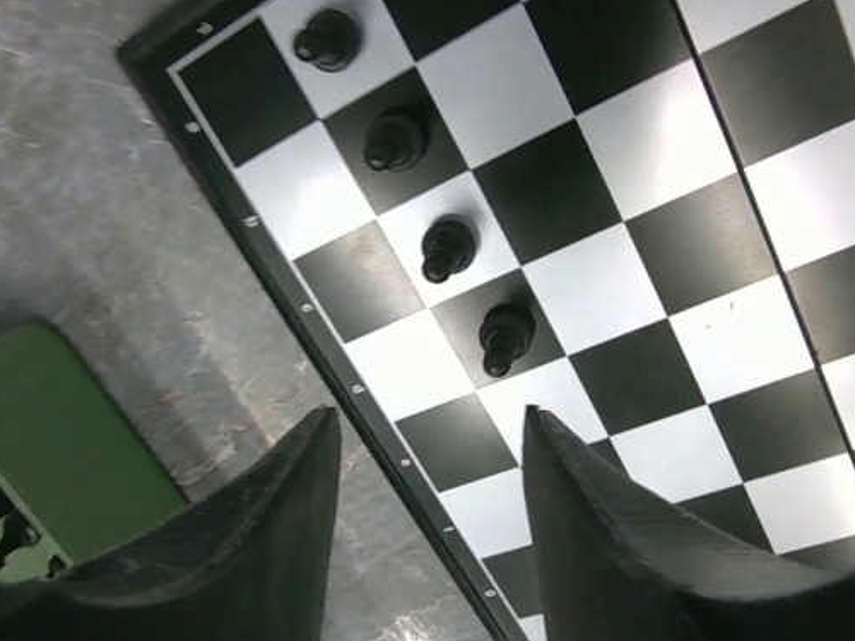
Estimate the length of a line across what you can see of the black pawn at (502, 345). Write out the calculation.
True size ≈ 2.2 cm
Edge pixels: (494, 377), (514, 304)
Size in the image = √((514 − 494)² + (377 − 304)²) = 76 px
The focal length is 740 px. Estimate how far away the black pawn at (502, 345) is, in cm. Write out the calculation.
Depth = focal length × true size ÷ size in the image = 740 × 2.2 ÷ 76 = 21.4 cm
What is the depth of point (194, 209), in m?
0.24
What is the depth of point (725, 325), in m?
0.21
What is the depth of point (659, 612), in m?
0.06
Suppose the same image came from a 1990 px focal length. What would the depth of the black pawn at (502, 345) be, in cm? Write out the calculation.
Depth = focal length × true size ÷ size in the image = 1990 × 2.2 ÷ 76 = 57.6 cm
